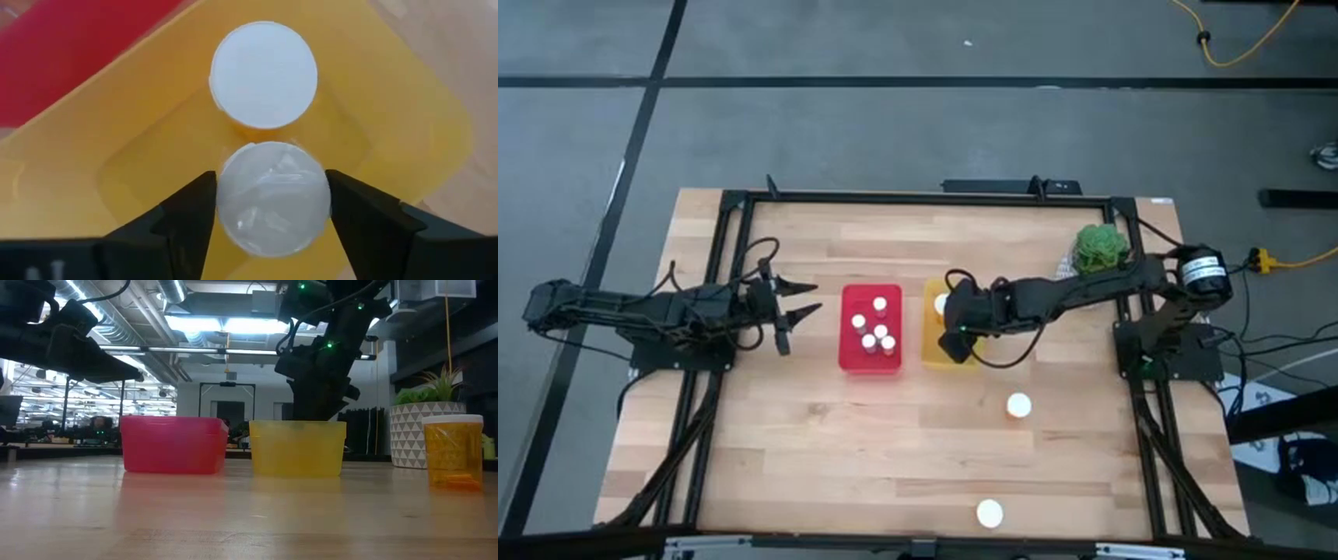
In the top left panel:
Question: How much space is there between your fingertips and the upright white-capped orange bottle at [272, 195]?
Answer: I estimate 14 millimetres.

